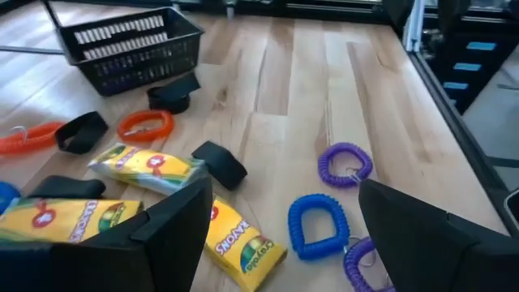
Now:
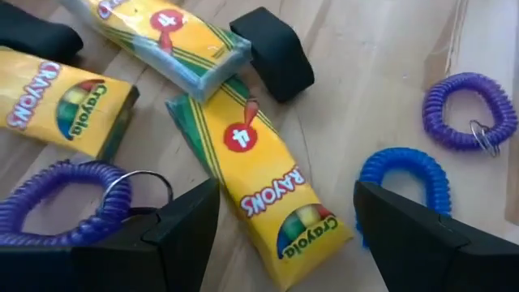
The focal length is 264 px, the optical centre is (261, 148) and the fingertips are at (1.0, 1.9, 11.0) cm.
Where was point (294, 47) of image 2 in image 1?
[229, 157]
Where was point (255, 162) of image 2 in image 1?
[220, 224]
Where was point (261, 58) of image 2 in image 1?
[212, 167]
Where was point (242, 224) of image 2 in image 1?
[221, 267]
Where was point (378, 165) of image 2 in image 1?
[296, 208]
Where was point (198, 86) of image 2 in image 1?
[178, 190]
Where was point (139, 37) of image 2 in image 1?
[141, 174]
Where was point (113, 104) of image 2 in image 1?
[130, 213]
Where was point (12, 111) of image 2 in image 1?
[73, 232]
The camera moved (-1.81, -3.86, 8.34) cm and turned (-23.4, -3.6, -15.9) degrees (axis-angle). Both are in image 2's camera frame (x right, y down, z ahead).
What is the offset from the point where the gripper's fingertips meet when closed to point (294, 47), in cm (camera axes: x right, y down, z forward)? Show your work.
In image 1: (229, 157)
Lens distortion: small
Without the rotation = (229, 157) rotated by (23.4, 3.6, 15.9) degrees = (258, 38)
Disparity in x = 258 − 294 = -36 px
Pixels from centre = 258 − 261 = -3 px
Depth = (focal length × move right − pixels from centre × move ahead) ÷ disparity = (264 × (-1.81) − (-3) × 8.34) ÷ (-36) = (-477.84 − (-25.02)) ÷ (-36) = -452.82 ÷ (-36) = 12.6 cm
Right of the camera = (x − centre x) × depth ÷ focal length = (294 − 261) × 12.6 ÷ 264 = 1.6 cm
Down from the camera = (y − centre y) × depth ÷ focal length = (47 − 148) × 12.6 ÷ 264 = -4.8 cm
From the fingertips = (right, down, depth) − fingertips = (1.6, -4.8, 12.6) − (1.0, 1.9, 11.0) = (0.6, -6.7, 1.6) cm
If I closed now, would that point be between the fingertips? no
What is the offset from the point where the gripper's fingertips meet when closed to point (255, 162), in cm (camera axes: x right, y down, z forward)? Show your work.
In image 1: (220, 224)
Lens distortion: small
Without the rotation = (220, 224) rotated by (23.4, 3.6, 15.9) degrees = (234, 104)
Disparity in y = 104 − 162 = -58 px
Pixels from centre = 104 − 148 = -44 px
Depth = (focal length × move down − pixels from centre × move ahead) ÷ disparity = (264 × (-3.86) − (-44) × 8.34) ÷ (-58) = (-1019.04 − (-366.96)) ÷ (-58) = -652.08 ÷ (-58) = 11.2 cm
Right of the camera = (x − centre x) × depth ÷ focal length = (255 − 261) × 11.2 ÷ 264 = -0.3 cm
Down from the camera = (y − centre y) × depth ÷ focal length = (162 − 148) × 11.2 ÷ 264 = 0.6 cm
From the fingertips = (right, down, depth) − fingertips = (-0.3, 0.6, 11.2) − (1.0, 1.9, 11.0) = (-1.3, -1.3, 0.2) cm
If I closed now, would that point be between the fingertips? maybe
